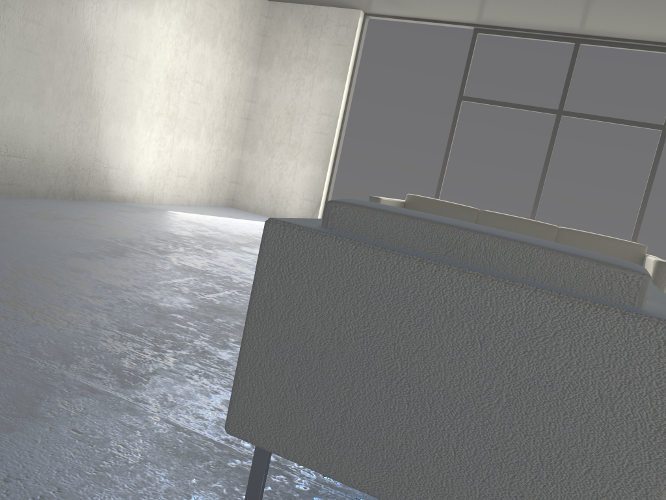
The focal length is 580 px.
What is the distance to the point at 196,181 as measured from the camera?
6.43m

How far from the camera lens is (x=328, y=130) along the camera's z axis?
662cm

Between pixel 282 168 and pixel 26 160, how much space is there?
3009 mm

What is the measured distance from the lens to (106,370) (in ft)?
5.56

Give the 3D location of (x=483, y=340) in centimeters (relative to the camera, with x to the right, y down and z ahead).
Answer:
(24, 15, 93)

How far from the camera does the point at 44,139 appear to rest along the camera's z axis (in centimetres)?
455

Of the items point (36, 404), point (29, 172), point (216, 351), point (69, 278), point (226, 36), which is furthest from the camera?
point (226, 36)

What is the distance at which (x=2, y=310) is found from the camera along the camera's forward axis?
78.4 inches

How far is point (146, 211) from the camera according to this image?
17.0ft

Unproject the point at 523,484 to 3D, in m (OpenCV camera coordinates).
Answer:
(0.30, 0.37, 0.92)

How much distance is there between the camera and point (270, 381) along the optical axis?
3.59ft

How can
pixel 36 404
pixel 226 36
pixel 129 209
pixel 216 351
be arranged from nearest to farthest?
pixel 36 404 < pixel 216 351 < pixel 129 209 < pixel 226 36

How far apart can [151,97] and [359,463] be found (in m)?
5.14

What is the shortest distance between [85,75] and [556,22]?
4.27m

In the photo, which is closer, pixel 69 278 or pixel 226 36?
pixel 69 278

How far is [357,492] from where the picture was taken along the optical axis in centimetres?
132

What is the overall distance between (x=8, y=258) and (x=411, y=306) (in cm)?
235

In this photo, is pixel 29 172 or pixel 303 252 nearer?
pixel 303 252

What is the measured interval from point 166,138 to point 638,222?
15.5ft

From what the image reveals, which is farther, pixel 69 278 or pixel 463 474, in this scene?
pixel 69 278

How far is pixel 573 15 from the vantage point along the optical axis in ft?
17.0

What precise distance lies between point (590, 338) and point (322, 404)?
47 cm

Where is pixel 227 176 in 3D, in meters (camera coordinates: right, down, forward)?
(-1.27, -0.89, 6.96)
